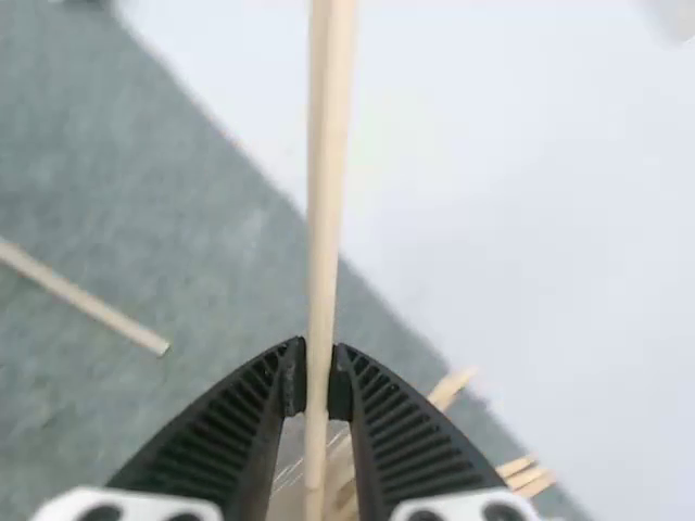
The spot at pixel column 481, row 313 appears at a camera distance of 49.8 centimeters.
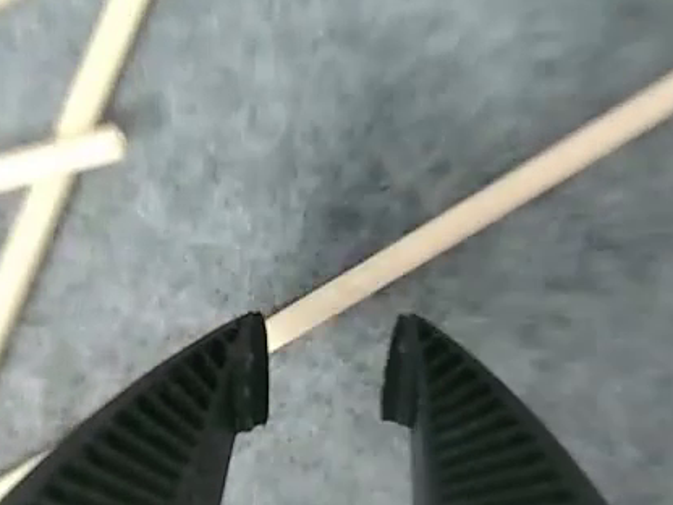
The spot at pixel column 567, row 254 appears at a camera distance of 13.7 centimeters.
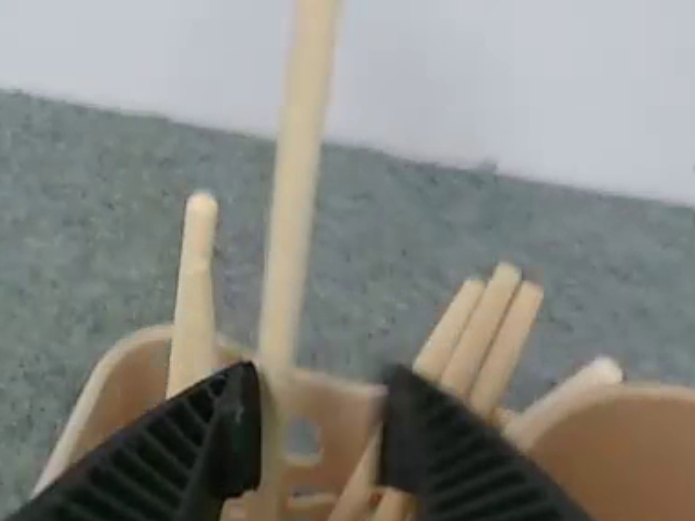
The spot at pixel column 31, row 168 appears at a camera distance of 37.7 centimeters.
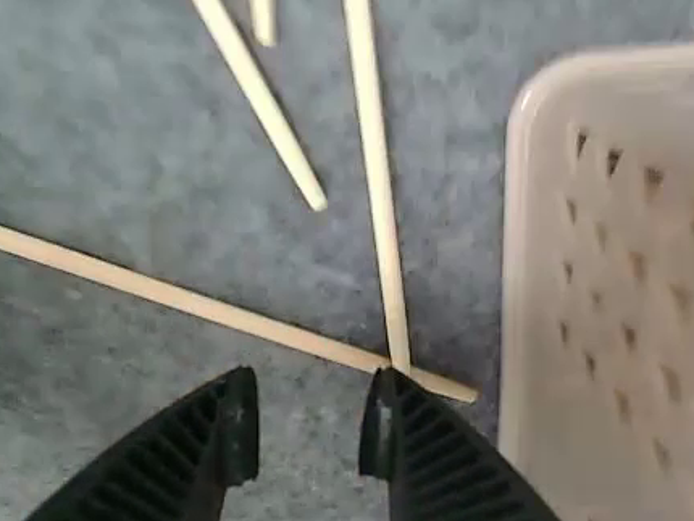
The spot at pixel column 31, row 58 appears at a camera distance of 16.9 centimeters.
